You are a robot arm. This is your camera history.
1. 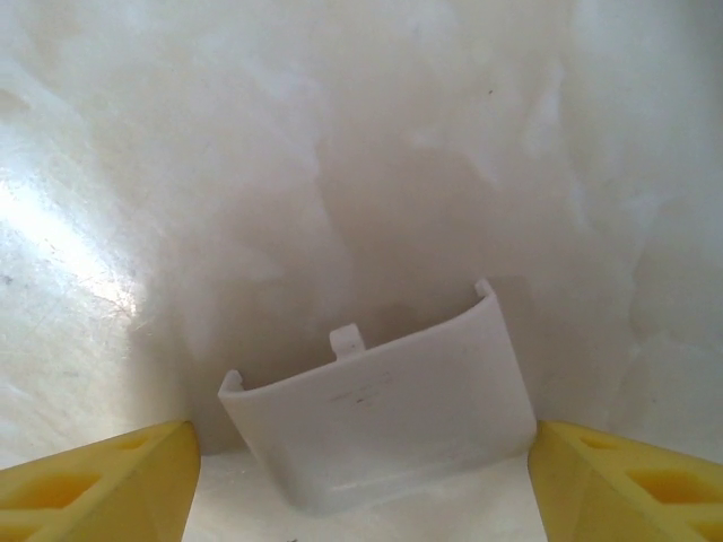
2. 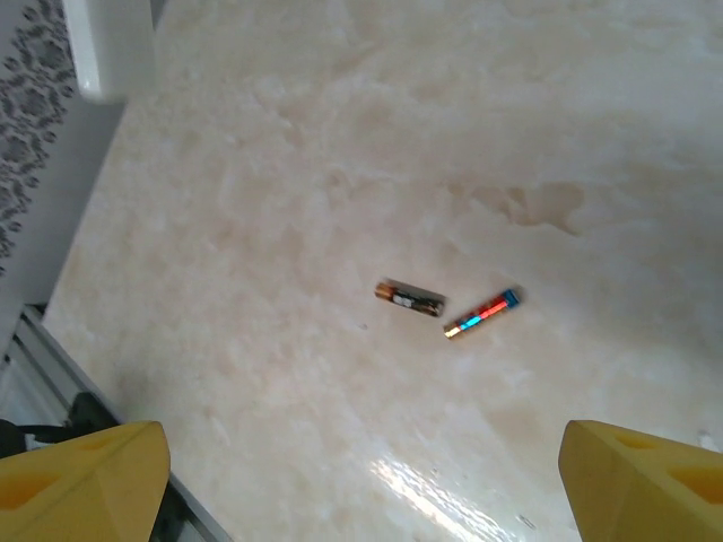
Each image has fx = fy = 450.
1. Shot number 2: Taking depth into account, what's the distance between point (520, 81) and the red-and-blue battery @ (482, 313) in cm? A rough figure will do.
14 cm
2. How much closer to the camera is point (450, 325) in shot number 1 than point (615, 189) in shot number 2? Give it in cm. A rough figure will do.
14 cm
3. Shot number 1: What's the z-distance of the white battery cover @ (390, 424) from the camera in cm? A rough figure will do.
8 cm
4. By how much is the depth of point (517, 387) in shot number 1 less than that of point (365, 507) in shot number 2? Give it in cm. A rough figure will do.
17 cm
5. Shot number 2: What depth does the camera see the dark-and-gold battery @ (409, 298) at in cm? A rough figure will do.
26 cm
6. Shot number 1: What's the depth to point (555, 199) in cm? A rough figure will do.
8 cm
